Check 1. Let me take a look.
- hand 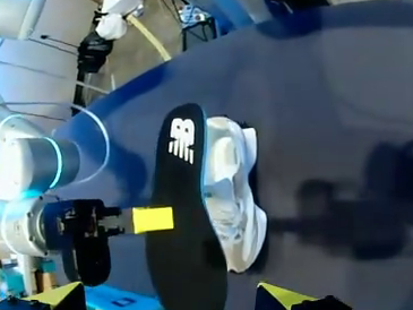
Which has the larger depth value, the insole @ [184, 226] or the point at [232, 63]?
point at [232, 63]
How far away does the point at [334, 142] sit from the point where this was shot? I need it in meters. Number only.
0.400
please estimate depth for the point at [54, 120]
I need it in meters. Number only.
2.029
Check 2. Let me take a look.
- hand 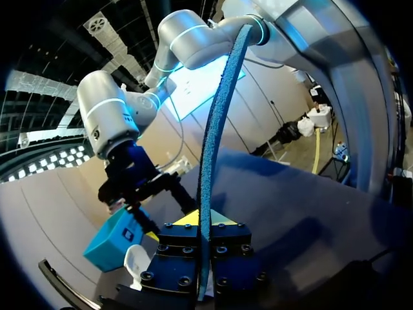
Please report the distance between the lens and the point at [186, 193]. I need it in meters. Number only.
0.217
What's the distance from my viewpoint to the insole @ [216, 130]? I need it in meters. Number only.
0.071
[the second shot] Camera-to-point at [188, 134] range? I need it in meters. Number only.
2.179
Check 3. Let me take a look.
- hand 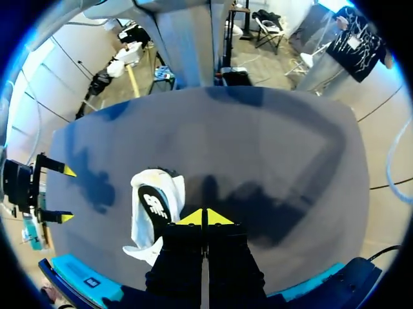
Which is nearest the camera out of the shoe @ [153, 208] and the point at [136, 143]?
shoe @ [153, 208]
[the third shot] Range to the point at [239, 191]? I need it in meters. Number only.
0.295
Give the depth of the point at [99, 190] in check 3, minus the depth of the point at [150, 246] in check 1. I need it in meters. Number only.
0.082
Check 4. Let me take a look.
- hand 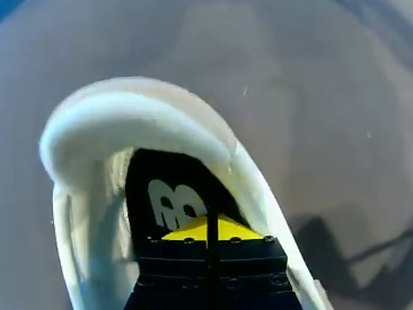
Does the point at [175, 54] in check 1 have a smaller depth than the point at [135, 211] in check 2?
nope
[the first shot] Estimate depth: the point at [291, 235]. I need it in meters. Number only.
0.411
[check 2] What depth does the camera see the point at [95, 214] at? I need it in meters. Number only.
1.441
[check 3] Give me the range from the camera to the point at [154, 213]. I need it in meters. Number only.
0.238
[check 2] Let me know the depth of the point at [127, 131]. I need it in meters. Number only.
0.197
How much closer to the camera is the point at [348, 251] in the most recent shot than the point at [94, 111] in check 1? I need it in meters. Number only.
0.633
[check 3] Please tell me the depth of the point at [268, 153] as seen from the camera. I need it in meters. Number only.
0.310
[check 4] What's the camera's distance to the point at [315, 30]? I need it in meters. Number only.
0.193
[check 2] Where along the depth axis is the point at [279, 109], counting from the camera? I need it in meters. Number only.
2.077
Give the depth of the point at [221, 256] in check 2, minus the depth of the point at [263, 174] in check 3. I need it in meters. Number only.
-0.240
